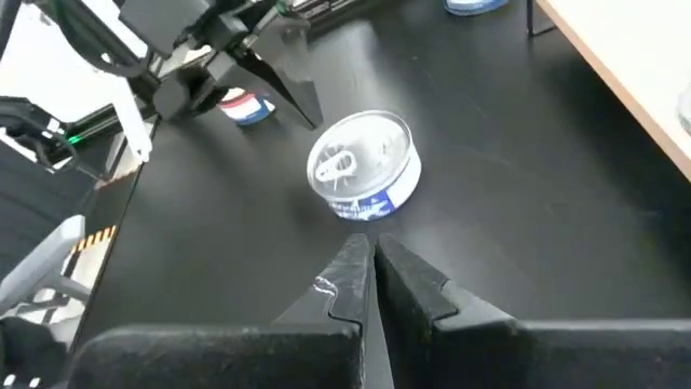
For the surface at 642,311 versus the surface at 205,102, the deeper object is the surface at 205,102.
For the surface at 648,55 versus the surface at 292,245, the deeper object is the surface at 292,245.
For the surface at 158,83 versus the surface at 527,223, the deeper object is the surface at 158,83.
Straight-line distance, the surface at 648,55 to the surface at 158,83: 562 mm.
